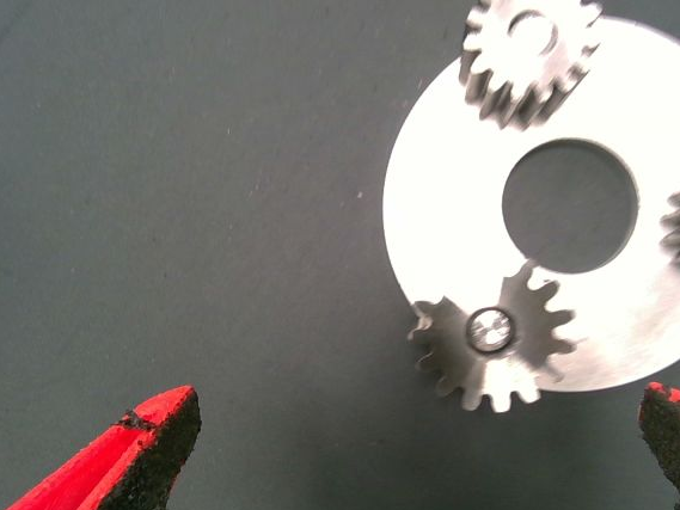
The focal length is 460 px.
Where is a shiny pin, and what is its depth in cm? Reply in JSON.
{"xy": [489, 330], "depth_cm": 15.1}
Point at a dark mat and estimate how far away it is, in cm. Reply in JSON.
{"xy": [198, 204], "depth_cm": 19.4}
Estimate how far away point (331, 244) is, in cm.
18.9
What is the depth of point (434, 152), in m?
0.18
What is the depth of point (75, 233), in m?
0.20
